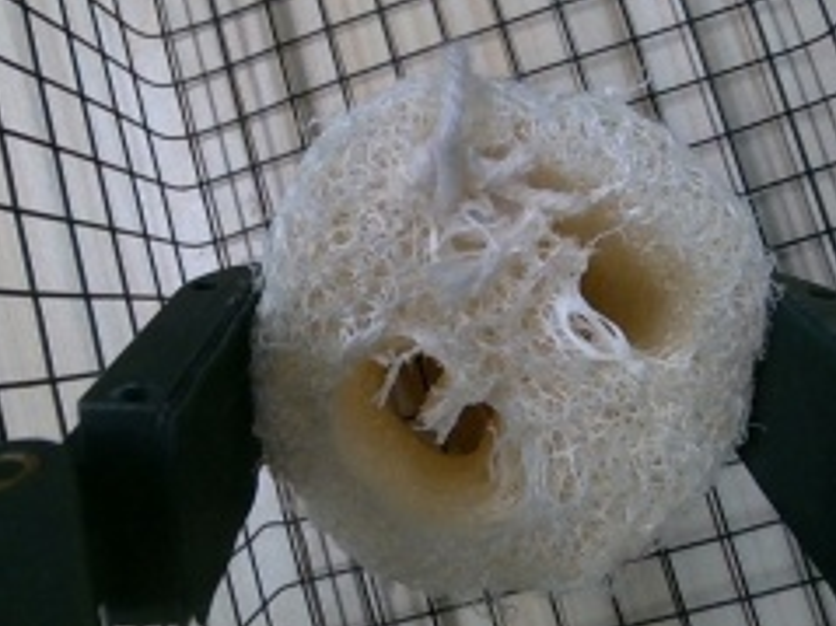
The breadth of the loofah sponge is about 52 mm.
The picture puts the basket at a depth of 183 mm.
